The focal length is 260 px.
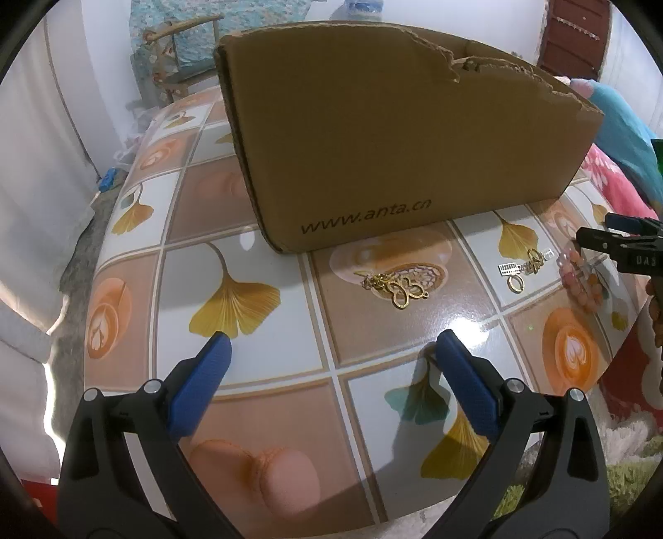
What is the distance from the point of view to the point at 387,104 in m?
0.08

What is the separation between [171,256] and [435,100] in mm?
171

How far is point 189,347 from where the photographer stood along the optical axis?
0.11 metres

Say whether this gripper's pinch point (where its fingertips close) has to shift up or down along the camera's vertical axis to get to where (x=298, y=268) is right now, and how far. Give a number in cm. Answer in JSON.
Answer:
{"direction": "up", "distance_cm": 3.2}

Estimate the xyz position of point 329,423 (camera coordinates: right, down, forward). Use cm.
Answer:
(-0.2, 6.9, 9.4)

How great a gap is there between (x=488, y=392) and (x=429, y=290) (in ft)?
0.24

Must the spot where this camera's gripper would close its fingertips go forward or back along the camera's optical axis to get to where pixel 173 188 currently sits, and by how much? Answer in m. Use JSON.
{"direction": "forward", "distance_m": 0.052}

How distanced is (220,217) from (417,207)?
0.13 metres

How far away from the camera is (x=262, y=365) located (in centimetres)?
10.9

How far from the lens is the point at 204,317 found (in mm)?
121

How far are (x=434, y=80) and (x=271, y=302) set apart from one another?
12.5 centimetres

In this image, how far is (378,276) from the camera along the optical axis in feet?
0.45

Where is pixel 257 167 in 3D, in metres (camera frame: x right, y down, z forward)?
(-0.029, -0.037, 0.089)

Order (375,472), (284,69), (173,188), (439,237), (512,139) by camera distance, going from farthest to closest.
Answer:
(173,188)
(439,237)
(512,139)
(375,472)
(284,69)

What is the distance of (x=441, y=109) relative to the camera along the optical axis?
8.3cm

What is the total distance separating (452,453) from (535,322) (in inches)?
3.63

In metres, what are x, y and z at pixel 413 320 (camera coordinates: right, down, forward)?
(0.040, 0.029, 0.121)

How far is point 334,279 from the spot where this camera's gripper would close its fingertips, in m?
0.03

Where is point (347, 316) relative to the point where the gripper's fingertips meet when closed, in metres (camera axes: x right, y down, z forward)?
(0.007, -0.009, -0.007)

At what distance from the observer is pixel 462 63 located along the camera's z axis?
6.4 centimetres

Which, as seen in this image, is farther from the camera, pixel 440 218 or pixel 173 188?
pixel 173 188

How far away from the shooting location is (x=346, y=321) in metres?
0.12

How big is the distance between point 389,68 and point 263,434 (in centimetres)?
15.1

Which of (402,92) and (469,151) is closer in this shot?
(402,92)

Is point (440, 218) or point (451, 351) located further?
point (440, 218)

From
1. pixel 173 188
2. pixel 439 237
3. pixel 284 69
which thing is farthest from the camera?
pixel 173 188

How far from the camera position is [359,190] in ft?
0.37
